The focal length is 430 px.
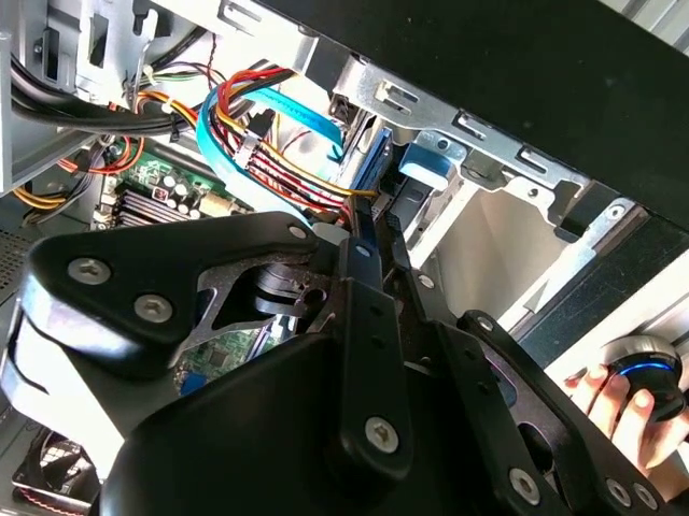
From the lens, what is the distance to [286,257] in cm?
10.4

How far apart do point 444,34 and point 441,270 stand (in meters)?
0.213

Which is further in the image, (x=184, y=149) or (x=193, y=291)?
(x=184, y=149)

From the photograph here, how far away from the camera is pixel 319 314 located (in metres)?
0.108

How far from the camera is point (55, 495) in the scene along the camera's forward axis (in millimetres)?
323

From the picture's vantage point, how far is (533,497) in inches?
2.58

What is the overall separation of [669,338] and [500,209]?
260 millimetres

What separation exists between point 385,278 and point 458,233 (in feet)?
0.619

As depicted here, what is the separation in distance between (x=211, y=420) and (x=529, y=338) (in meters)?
0.135

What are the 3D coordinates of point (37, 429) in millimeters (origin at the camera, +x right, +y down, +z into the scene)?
(-260, 148, 359)

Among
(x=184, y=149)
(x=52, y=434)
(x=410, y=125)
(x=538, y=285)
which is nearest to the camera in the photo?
(x=410, y=125)

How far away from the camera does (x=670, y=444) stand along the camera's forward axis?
393mm

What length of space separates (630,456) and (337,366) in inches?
16.89

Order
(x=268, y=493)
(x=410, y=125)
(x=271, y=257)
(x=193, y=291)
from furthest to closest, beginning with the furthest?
(x=410, y=125) → (x=271, y=257) → (x=193, y=291) → (x=268, y=493)

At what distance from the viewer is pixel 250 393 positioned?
69mm

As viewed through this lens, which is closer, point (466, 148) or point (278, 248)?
point (278, 248)

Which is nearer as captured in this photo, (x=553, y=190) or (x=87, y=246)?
(x=87, y=246)

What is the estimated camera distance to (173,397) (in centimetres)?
6.9

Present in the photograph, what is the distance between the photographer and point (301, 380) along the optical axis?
0.076 meters

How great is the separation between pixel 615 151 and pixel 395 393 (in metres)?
0.098

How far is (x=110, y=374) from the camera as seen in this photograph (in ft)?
0.223

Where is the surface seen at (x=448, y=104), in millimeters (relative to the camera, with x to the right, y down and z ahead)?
(30, -43, 121)

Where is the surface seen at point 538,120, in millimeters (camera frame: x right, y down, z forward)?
(54, -37, 116)
